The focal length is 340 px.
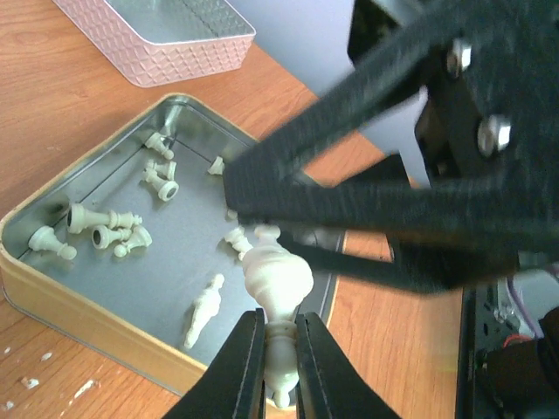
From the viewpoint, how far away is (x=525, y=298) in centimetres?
48.4

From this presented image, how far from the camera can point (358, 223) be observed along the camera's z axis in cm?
7.7

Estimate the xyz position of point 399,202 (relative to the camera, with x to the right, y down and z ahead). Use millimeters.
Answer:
(27, -2, 74)

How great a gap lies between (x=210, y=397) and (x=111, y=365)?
0.18 m

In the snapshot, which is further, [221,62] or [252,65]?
[252,65]

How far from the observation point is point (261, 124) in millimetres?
403

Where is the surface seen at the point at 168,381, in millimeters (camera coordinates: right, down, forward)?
(-61, 97, 192)

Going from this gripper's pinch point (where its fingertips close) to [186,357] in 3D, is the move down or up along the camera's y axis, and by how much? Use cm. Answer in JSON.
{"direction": "down", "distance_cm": 3.6}

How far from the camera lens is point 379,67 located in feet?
0.27

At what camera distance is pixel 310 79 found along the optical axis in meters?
0.57

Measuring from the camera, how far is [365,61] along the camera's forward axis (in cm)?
8.6

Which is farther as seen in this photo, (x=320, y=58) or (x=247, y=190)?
(x=320, y=58)

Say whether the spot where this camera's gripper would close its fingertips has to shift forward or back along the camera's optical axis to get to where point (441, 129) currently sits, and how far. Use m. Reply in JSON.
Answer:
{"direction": "forward", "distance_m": 0.025}

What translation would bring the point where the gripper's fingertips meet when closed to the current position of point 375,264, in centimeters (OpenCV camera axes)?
(3.9, -1.2, 4.5)

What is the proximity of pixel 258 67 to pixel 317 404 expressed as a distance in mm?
479

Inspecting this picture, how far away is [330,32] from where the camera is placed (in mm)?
523

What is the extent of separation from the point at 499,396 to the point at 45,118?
18.02 inches

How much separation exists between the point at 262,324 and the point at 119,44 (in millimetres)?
329

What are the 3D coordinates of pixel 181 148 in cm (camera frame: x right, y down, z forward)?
(-8.7, -5.6, 31.1)

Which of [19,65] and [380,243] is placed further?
[380,243]

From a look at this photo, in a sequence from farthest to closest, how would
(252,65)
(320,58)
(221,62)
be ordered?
(320,58)
(252,65)
(221,62)

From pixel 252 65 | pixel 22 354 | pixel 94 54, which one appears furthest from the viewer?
pixel 252 65

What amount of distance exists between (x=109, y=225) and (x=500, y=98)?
0.23 meters

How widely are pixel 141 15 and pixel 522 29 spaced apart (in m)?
0.44

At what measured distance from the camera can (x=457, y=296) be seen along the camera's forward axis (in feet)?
1.32

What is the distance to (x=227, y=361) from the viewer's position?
0.210ft

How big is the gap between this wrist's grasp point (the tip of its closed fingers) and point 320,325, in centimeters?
1.8
